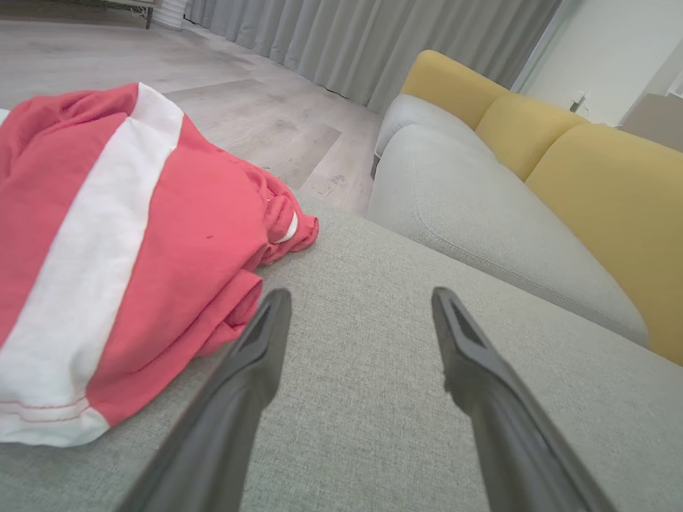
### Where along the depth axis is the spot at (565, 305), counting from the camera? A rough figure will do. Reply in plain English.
Seen from the camera, the spot at (565, 305) lies at a depth of 62 cm.

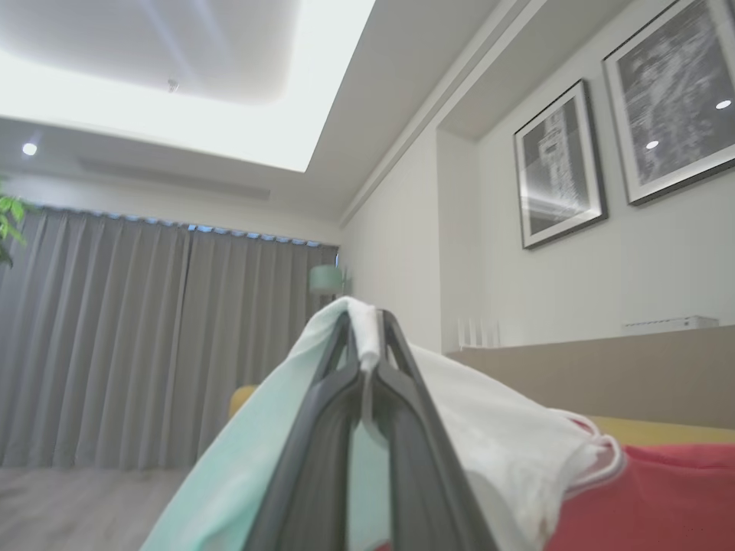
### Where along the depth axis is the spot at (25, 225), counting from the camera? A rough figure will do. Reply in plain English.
Seen from the camera, the spot at (25, 225) lies at a depth of 298 cm.

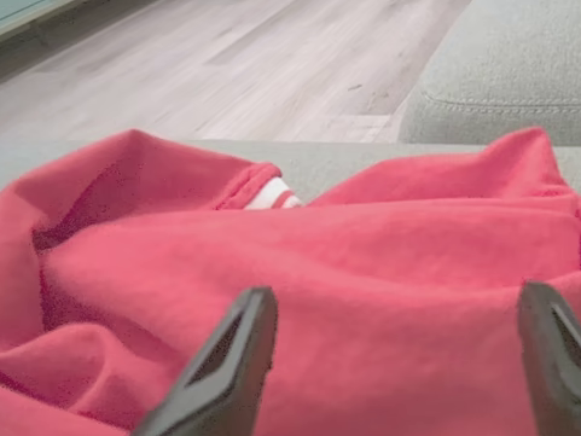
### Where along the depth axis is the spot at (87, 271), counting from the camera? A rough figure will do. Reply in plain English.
Seen from the camera, the spot at (87, 271) lies at a depth of 16 cm.

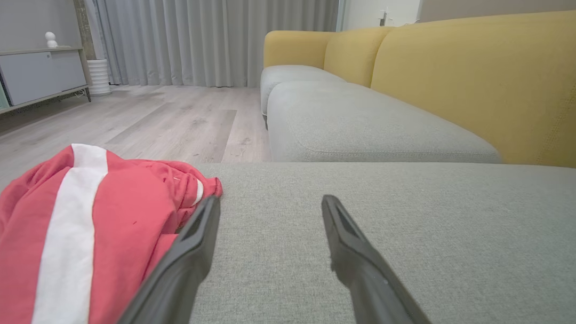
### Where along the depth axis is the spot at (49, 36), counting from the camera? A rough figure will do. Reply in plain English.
Seen from the camera, the spot at (49, 36) lies at a depth of 217 cm.

